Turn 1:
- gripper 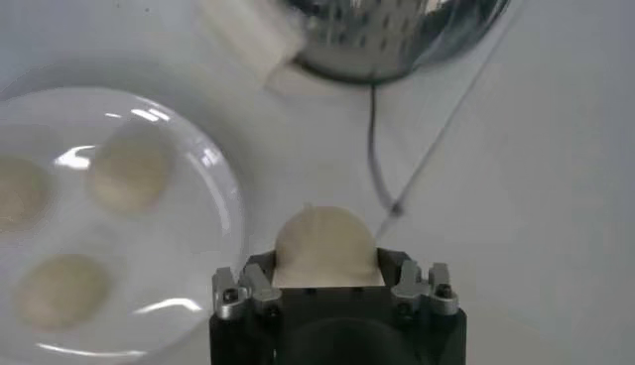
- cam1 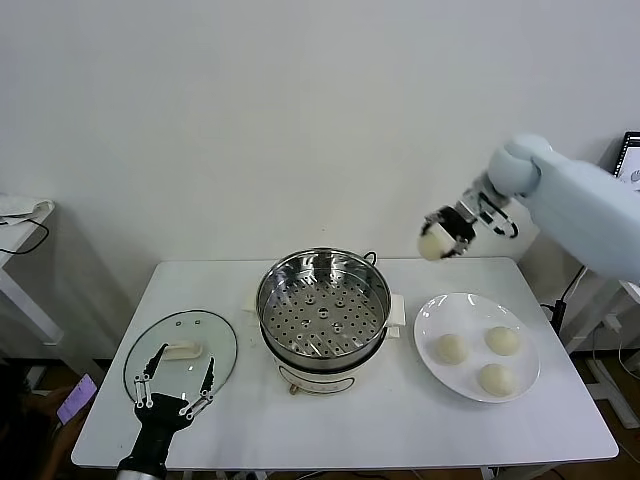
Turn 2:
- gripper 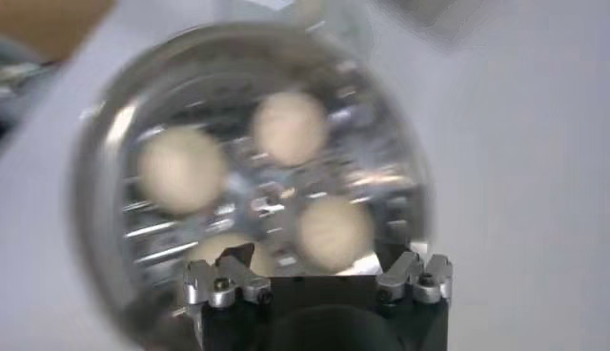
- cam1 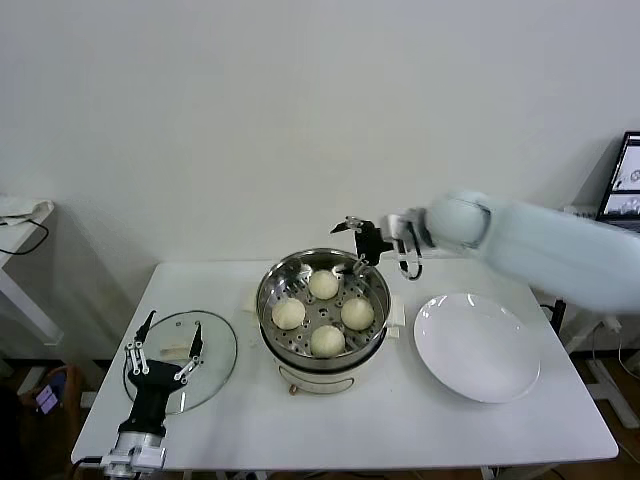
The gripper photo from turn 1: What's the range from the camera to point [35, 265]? Point [35, 265] lies at roughly 35 cm from the camera.
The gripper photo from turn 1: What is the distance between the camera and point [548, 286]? Point [548, 286] sits 43 cm from the camera.
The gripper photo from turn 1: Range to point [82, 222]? The distance between the lens and point [82, 222] is 36 cm.
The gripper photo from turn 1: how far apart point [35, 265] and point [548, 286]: The actual distance between point [35, 265] and point [548, 286] is close to 62 cm.
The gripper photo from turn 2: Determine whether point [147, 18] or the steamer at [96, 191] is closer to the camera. Between point [147, 18] and the steamer at [96, 191], the one that comes first in depth is the steamer at [96, 191].
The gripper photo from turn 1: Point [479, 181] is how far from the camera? Point [479, 181] sits 46 cm from the camera.
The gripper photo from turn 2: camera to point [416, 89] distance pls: The depth of point [416, 89] is 55 cm.
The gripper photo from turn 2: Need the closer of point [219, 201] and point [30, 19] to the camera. Of point [30, 19] and point [219, 201], the one nearer the lens is point [219, 201].
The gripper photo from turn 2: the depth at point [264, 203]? The image puts point [264, 203] at a depth of 31 cm.
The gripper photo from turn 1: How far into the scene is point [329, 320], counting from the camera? The range from the camera to point [329, 320] is 14 cm.
